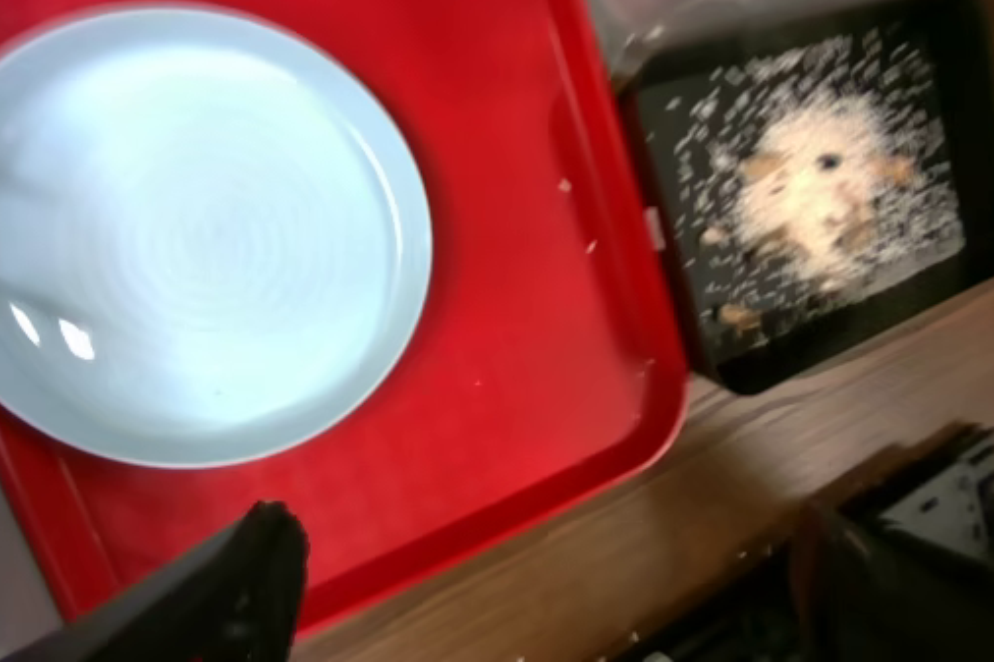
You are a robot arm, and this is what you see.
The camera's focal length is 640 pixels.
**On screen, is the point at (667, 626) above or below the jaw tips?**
Below

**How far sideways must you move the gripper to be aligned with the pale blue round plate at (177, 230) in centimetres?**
Left: 15.5cm

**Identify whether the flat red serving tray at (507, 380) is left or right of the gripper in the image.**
Left

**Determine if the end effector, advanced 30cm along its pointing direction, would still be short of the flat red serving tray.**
No

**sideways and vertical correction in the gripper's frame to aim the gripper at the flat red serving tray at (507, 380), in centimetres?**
Left: 2.1cm and down: 10.1cm

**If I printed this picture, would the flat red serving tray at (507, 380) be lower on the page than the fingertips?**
No

